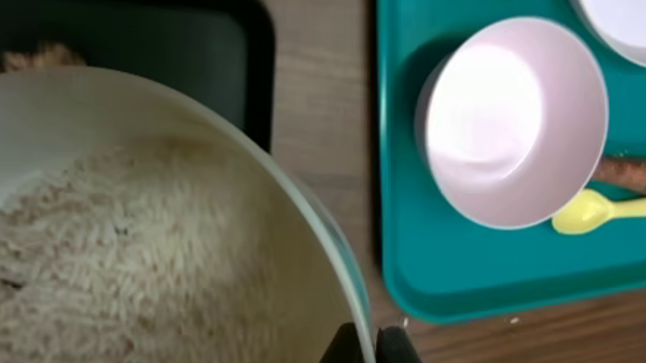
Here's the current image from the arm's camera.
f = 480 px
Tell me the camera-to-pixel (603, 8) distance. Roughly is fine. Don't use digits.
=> Thirty-one centimetres
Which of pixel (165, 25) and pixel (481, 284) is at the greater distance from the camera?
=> Pixel (481, 284)
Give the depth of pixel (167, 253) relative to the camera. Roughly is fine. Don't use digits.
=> Fourteen centimetres
